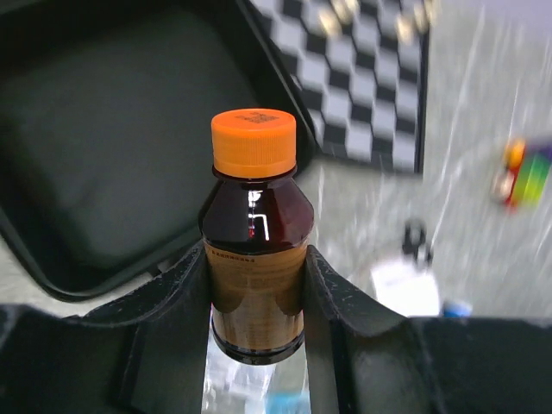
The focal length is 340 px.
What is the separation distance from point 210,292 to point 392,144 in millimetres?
387

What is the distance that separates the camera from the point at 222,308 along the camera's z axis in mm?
130

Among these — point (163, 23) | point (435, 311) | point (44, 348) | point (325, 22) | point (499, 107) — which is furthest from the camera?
point (499, 107)

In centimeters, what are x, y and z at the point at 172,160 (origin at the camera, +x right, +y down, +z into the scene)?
(-10.4, -4.9, 34.1)

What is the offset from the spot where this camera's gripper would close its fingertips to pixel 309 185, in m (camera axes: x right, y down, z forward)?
(0.048, -0.047, 0.268)

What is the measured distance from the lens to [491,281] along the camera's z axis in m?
0.517

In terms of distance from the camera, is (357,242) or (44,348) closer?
(44,348)

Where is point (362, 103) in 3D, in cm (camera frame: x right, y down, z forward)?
(11.2, -13.5, 42.8)

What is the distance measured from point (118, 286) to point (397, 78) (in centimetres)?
41.6

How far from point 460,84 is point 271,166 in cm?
53.4

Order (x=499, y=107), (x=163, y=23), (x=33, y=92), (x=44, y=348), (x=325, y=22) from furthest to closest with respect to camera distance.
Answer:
1. (x=499, y=107)
2. (x=325, y=22)
3. (x=163, y=23)
4. (x=33, y=92)
5. (x=44, y=348)

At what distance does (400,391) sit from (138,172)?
335 mm

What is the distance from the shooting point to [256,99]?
35.7cm

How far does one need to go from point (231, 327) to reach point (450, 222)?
17.96 inches

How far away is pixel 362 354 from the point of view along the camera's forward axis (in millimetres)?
51

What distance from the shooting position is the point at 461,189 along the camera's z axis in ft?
1.662

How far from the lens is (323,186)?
16.69 inches

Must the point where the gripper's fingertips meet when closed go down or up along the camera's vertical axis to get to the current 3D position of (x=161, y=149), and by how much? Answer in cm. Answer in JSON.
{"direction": "up", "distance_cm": 7.8}

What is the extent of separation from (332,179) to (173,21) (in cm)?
25.1

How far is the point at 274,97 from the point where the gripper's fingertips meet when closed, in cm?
21.0

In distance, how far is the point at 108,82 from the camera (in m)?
0.327

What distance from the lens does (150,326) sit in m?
0.062

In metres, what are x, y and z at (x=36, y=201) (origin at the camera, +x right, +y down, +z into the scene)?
(-0.218, -0.007, 0.306)

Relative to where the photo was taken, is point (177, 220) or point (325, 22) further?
point (325, 22)

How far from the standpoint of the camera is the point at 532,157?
50.7cm

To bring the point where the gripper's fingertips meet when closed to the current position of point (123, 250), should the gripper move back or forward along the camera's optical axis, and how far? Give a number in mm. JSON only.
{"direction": "forward", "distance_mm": 178}
